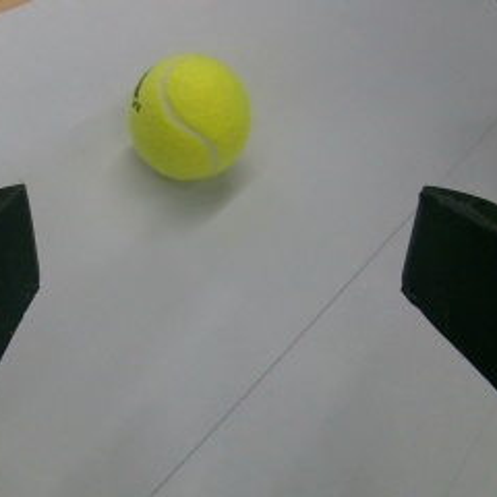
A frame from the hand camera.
Question: The yellow-green tennis ball: how wide? (in m) Roughly is fine.
Answer: 0.06 meters

Question: Checking: how far is the yellow-green tennis ball from my camera right now? (in m) Roughly is fine.
Answer: 0.22 meters

